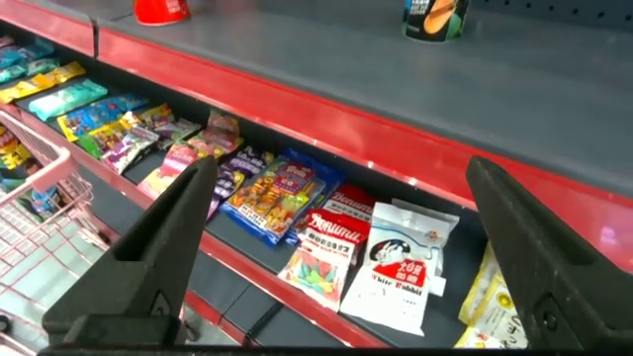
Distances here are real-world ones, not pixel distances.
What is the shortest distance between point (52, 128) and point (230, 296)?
73.4cm

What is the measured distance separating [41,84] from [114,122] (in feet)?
1.513

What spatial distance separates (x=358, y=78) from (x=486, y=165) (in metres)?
0.200

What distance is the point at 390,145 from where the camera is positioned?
0.250 metres

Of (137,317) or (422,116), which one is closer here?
(137,317)

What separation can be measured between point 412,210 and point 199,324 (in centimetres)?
77.0

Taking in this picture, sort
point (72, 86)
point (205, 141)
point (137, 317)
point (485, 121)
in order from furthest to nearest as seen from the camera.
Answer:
point (72, 86), point (205, 141), point (485, 121), point (137, 317)

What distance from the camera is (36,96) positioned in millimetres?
1109

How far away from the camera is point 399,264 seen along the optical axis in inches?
22.77

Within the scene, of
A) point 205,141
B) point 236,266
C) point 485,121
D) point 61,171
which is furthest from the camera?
point 205,141

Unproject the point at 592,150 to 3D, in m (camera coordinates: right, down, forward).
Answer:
(0.183, -0.020, 0.218)

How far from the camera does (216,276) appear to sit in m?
1.058

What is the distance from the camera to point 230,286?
1.035 metres

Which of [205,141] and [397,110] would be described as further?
[205,141]

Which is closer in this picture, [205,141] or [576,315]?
[576,315]

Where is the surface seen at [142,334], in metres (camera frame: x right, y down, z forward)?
(-0.035, 0.030, 0.064)

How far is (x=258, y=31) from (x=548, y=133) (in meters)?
0.316

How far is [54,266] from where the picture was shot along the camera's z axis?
1.194 metres

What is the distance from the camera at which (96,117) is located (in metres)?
0.952

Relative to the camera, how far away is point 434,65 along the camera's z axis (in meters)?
0.316

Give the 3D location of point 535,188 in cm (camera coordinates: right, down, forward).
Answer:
(14.0, 0.5, 21.0)

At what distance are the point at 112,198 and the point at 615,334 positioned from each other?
1485mm

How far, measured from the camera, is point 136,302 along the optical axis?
0.071 m
